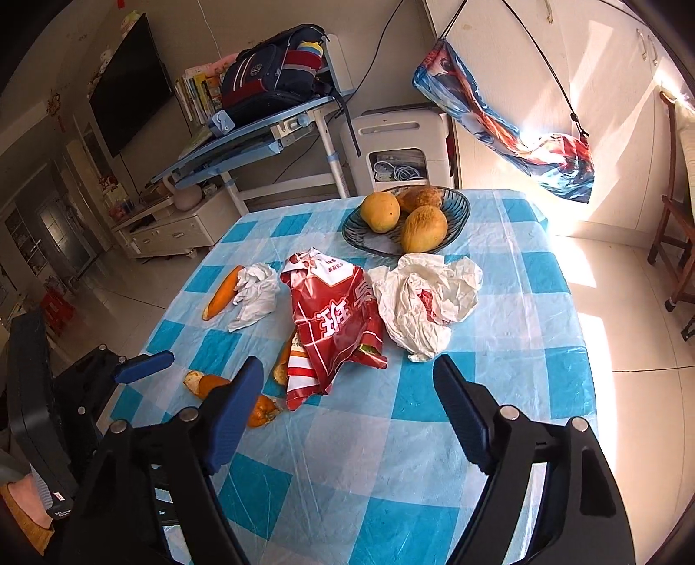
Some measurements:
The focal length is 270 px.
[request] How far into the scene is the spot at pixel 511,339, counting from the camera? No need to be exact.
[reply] 0.17 m
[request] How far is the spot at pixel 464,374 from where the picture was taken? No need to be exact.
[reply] 0.16 m
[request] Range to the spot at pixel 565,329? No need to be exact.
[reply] 0.15 m
